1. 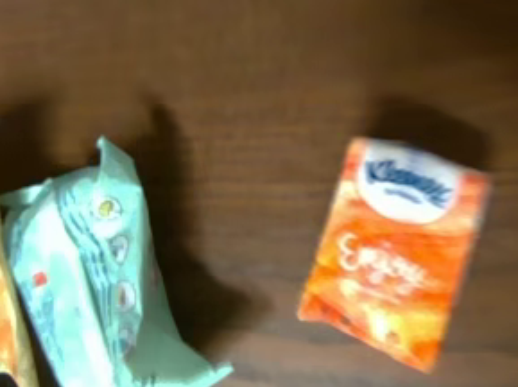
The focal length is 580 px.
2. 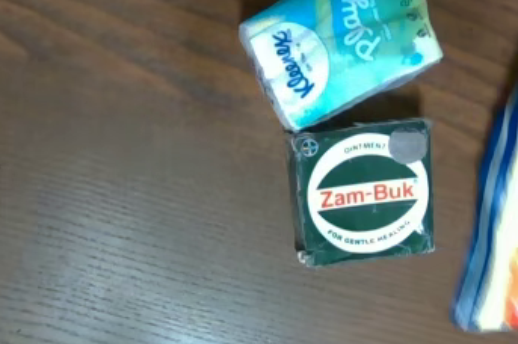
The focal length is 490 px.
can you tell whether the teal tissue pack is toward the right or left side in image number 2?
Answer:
right
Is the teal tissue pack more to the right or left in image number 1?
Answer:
left
